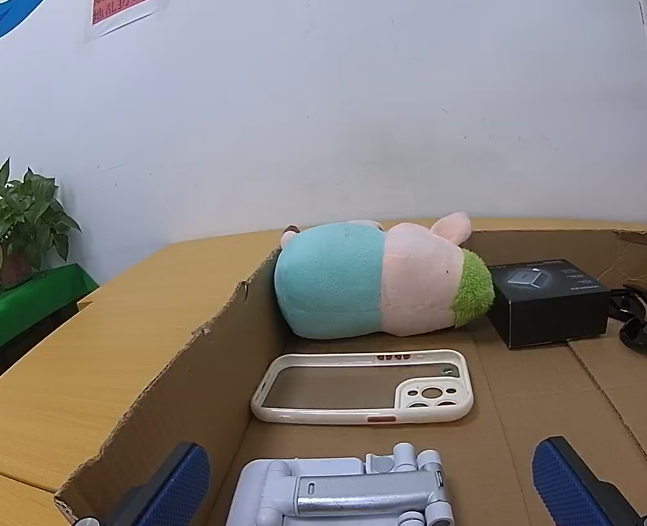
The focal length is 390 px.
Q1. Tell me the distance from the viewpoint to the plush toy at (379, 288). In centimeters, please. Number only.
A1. 29.8

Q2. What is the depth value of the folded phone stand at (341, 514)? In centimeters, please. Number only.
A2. 14.3

